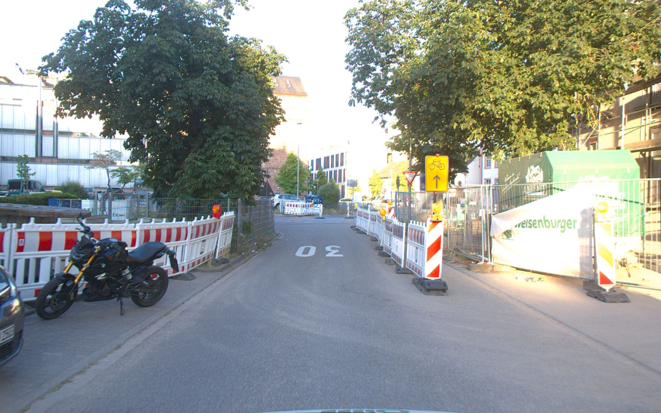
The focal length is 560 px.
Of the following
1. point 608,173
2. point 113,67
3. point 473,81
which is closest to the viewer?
point 608,173

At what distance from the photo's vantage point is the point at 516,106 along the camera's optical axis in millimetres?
14564

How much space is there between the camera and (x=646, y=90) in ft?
59.0

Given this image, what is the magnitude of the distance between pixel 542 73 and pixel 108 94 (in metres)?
12.5

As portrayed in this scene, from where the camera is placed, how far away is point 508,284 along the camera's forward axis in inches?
436

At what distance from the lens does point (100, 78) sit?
51.4 feet

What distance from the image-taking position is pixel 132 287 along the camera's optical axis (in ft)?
25.0

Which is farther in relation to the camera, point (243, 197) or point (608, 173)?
point (243, 197)

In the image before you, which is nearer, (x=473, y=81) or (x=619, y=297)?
(x=619, y=297)

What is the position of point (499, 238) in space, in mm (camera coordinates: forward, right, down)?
(13325, 3913, 812)

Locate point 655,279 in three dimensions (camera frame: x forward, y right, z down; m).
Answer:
(11.56, 6.64, 1.51)

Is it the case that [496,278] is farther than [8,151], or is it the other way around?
[8,151]

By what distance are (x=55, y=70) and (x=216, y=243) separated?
7.29 m

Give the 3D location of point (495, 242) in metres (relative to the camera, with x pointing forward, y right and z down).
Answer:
(13.41, 3.85, 0.90)

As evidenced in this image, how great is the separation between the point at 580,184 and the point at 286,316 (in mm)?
7106

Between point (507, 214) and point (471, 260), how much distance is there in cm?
245

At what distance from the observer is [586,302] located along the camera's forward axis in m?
8.98

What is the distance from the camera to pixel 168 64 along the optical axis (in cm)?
1465

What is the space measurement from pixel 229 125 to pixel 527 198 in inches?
355

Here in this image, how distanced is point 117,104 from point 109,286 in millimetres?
11375

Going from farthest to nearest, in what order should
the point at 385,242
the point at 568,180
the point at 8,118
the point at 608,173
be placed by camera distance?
the point at 8,118 → the point at 385,242 → the point at 608,173 → the point at 568,180

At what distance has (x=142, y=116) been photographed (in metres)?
16.2

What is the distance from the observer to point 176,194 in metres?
16.0
